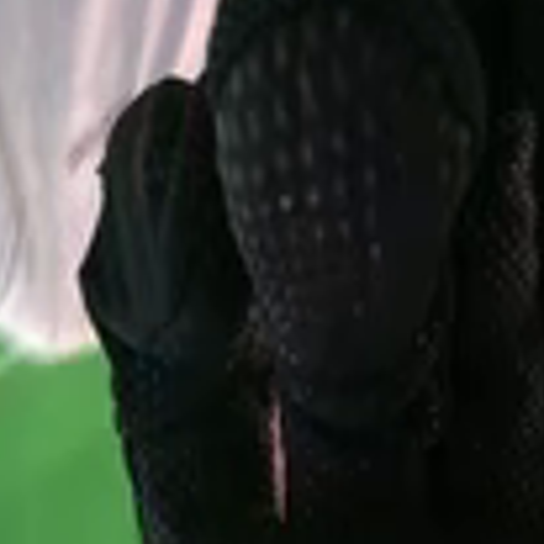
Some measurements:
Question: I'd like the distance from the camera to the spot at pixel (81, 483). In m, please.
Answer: 1.079 m

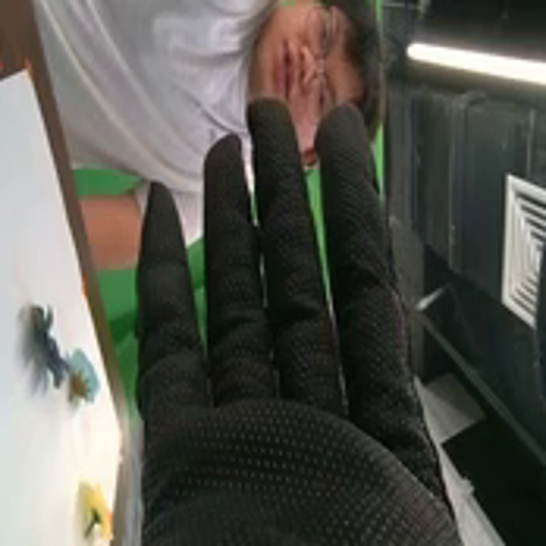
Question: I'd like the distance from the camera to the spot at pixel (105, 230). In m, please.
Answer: 0.581 m

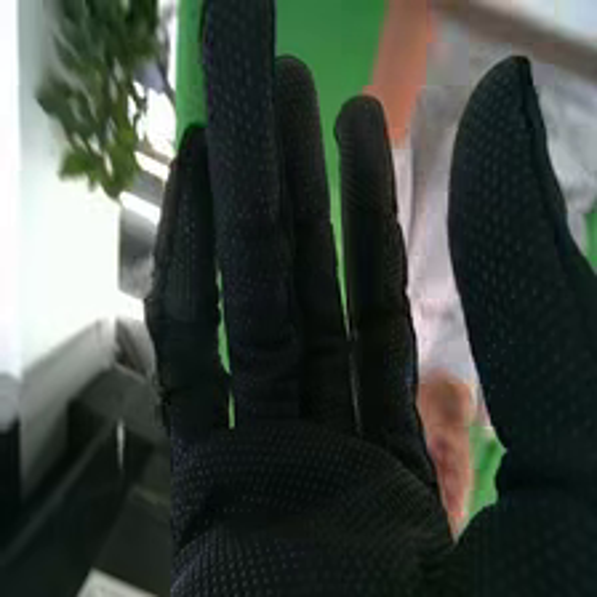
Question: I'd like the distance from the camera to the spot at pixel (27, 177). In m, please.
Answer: 1.949 m

